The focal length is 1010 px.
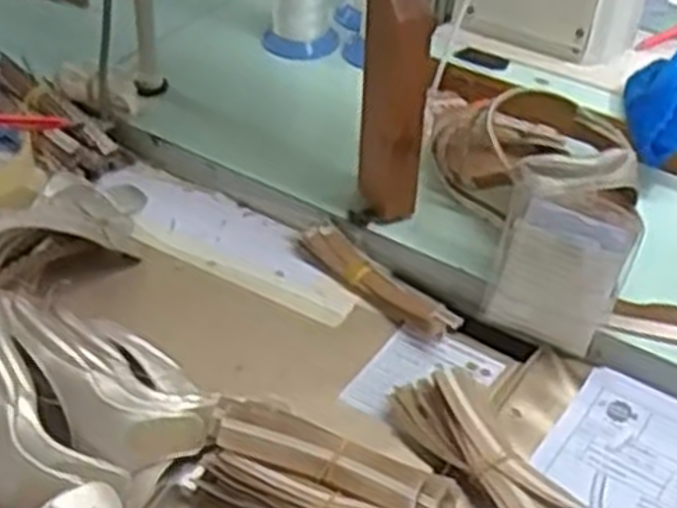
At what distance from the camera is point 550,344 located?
67.0 cm

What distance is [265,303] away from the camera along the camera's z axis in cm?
70.1

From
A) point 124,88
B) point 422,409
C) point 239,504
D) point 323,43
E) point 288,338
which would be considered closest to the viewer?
point 239,504

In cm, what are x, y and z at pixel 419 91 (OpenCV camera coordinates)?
(5.3, -10.6, 66.3)

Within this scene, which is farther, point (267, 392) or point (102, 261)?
point (102, 261)

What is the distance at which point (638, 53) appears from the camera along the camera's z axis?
87.9cm

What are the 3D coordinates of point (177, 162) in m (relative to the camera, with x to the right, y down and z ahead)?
(-0.129, -0.074, 0.811)

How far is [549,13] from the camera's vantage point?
2.816ft

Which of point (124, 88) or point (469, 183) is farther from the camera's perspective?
point (124, 88)

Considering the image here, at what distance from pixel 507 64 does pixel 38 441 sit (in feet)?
1.657

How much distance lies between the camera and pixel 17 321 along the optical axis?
599mm

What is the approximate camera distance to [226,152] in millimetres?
817

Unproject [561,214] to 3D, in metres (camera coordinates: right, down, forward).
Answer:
(0.134, -0.024, 0.605)

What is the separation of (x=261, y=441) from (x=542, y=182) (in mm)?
224

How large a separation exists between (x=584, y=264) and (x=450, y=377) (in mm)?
109

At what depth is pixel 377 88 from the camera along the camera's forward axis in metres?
0.672

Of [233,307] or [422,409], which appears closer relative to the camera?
[422,409]

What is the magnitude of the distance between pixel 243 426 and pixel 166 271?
7.63 inches

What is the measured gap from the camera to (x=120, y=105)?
0.809 metres

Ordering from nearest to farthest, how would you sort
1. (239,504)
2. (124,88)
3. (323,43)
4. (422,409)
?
1. (239,504)
2. (422,409)
3. (124,88)
4. (323,43)

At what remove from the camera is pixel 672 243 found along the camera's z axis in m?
0.721

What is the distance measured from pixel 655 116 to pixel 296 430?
1.218ft

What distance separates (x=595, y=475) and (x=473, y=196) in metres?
0.231
